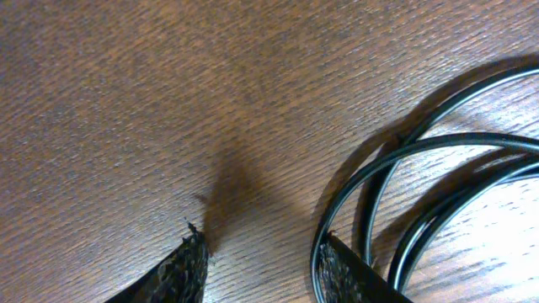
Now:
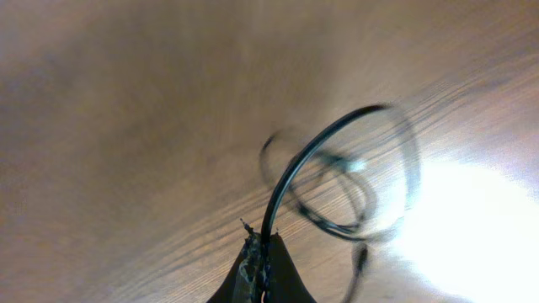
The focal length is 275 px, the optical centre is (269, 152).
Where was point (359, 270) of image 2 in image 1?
out of view
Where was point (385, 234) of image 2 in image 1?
out of view
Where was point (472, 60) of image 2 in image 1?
out of view
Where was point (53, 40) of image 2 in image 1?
out of view
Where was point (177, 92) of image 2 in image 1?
[32, 48]
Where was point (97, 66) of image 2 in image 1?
out of view
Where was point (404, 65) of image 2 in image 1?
out of view
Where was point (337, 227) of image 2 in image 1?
out of view
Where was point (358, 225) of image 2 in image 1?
out of view
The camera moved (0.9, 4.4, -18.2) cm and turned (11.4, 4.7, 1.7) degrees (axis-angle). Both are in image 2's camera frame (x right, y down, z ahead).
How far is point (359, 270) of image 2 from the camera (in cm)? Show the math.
Match in image 1: out of view, so can't triangulate
Depth: about 28.3 cm
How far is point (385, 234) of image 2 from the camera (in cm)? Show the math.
Match in image 1: out of view, so can't triangulate
Depth: about 28.2 cm
